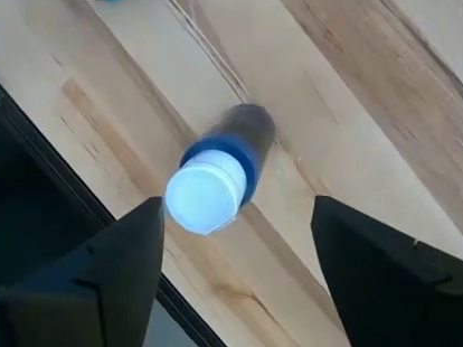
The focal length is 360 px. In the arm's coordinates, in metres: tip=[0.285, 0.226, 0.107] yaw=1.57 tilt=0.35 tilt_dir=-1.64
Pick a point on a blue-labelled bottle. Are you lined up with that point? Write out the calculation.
Blue-labelled bottle: at (214, 179)
Where the gripper would land: (293, 119)
Error right in the image ≈ -0.014 m
Error up in the image ≈ 0.001 m
Image right, in the arm's axes = (cos(yaw), sin(yaw)) = (cos(1.57), sin(1.57)) = (0.001, 1.000)
Image up, in the arm's axes = (-sin(yaw), cos(yaw)) = (-1.000, 0.001)
Move = error right × image right + error up × image up = -0.014 × (0.001, 1.000) + 0.001 × (-1.000, 0.001) = (-0.001, -0.014) m
Target = tip + move = (0.285, 0.226) + (-0.001, -0.014) = (0.284, 0.212) m
Distance to move = √((-0.001)² + (-0.014)²) = 0.014 m
Lined up (within 0.02 m)? 0.014 < 0.02, so yes
